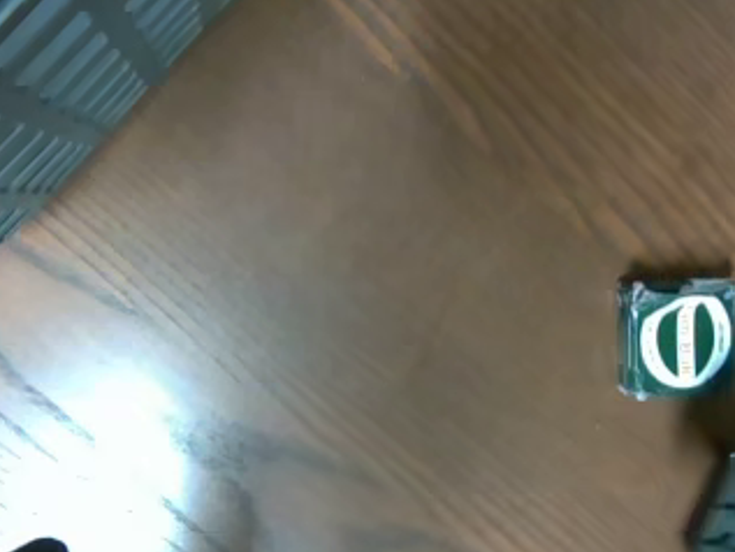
How far from the camera would you say pixel (409, 332) is?
[A] 41.2 centimeters
[B] 81.7 centimeters
[C] 161.8 centimeters
Answer: [A]
Estimate depth: pixel (416, 216).
[A] 60.2 centimeters
[B] 41.0 centimeters
[C] 88.4 centimeters
[D] 27.9 centimeters
Answer: [B]
What's the distance between pixel (409, 332) and pixel (168, 175)?
[A] 14.9 centimeters
[B] 30.6 centimeters
Answer: [A]
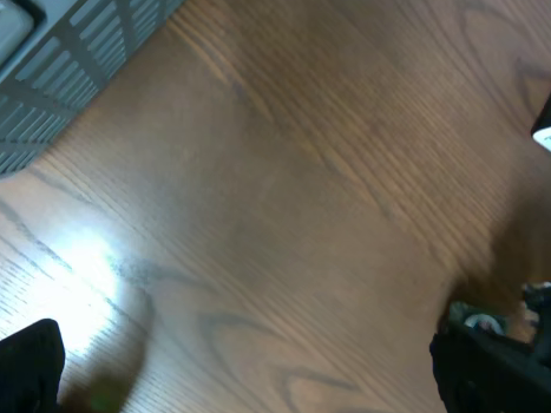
How far from the camera would you say pixel (382, 139) is?
[A] 45.2 centimeters
[B] 66.1 centimeters
Answer: [A]
Estimate depth: pixel (185, 238).
[A] 40.1 centimeters
[B] 145.9 centimeters
[C] 21.0 centimeters
[D] 76.4 centimeters
Answer: [A]
What's the distance between pixel (532, 343) and pixel (545, 289)?
[A] 8.1 centimeters
[B] 5.4 centimeters
Answer: [B]
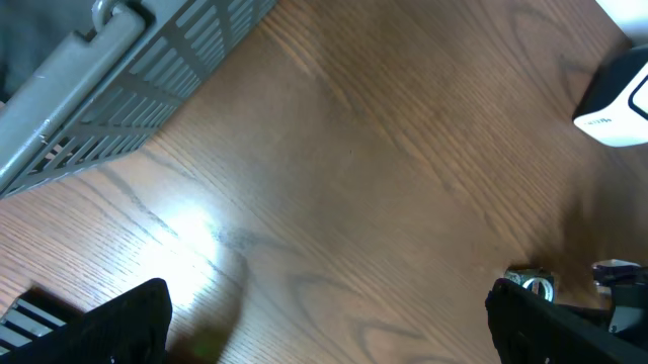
How far from the camera would you say pixel (571, 73) is?
[A] 47.3 centimeters
[B] 70.4 centimeters
Answer: [A]
Estimate depth: pixel (23, 261).
[A] 35.9 centimeters
[B] 19.2 centimeters
Answer: [A]
What's the distance between pixel (134, 233) and pixel (173, 124)?
[A] 19.1 centimeters
[B] 13.4 centimeters
Answer: [B]
